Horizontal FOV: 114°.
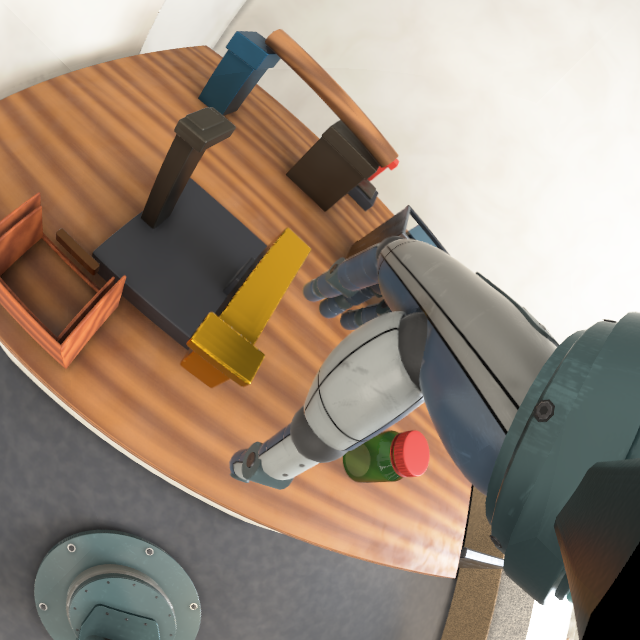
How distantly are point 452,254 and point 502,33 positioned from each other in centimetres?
150.0

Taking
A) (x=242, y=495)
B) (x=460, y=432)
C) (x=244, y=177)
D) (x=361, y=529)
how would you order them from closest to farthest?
(x=460, y=432) → (x=242, y=495) → (x=361, y=529) → (x=244, y=177)

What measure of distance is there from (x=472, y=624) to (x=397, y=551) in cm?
187.1

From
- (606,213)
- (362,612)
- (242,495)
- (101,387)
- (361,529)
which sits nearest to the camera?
(101,387)

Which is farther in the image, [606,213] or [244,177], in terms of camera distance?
[606,213]

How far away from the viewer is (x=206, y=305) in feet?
0.976

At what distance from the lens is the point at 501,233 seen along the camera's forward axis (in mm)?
1835

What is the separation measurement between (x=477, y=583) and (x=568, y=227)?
7.704 ft

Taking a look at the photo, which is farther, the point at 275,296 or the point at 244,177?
the point at 244,177

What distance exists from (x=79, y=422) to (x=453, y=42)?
90.84 inches

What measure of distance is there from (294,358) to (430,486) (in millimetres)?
320

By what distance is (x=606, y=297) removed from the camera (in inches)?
69.87

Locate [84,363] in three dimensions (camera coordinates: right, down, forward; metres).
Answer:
(-0.204, 0.038, 0.225)

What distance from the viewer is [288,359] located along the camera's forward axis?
1.227 ft

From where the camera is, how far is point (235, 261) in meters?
0.339

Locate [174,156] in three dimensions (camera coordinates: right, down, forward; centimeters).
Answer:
(-11.7, -13.1, 21.7)

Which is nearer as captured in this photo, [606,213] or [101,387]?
[101,387]

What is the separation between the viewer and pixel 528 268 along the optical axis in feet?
6.307

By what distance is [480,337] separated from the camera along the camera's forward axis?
0.064m

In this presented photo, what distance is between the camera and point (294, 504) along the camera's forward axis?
0.304 meters

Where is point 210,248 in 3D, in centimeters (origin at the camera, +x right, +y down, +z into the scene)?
(-11.7, -7.6, 32.3)

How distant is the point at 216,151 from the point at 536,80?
179.8cm

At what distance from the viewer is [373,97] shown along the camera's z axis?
4.965 ft
